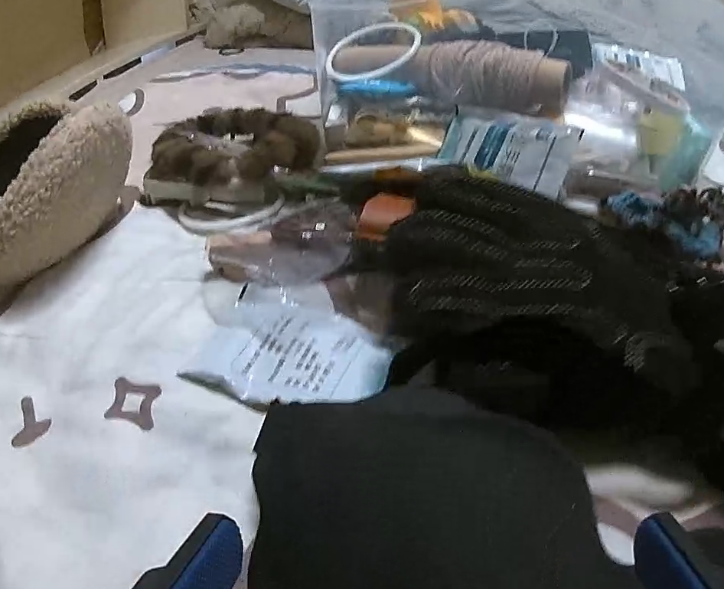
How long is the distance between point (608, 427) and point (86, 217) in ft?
1.079

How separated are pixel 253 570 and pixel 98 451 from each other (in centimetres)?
9.3

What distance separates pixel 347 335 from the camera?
0.221 m

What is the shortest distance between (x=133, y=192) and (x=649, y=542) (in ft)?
1.351

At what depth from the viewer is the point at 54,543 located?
0.134 metres

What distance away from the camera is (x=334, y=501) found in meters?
0.122

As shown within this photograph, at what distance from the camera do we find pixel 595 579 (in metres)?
0.094

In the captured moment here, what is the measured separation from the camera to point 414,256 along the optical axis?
200mm

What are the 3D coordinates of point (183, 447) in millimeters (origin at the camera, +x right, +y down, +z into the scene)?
(-74, 58, 175)

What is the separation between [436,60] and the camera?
336 millimetres

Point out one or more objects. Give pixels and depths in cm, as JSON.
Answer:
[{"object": "bed", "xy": [57, 472], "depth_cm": 15.9}, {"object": "flat black cloth", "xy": [439, 549], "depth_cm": 10.4}]

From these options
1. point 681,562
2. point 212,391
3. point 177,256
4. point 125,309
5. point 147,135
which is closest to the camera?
point 681,562

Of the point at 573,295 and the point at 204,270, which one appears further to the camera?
the point at 204,270

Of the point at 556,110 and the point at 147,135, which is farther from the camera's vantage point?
the point at 147,135

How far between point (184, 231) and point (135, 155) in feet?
0.588

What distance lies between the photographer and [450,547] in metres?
0.104

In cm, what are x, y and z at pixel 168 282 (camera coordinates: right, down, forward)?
(-11.6, -1.1, 26.6)

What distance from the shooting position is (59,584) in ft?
0.398
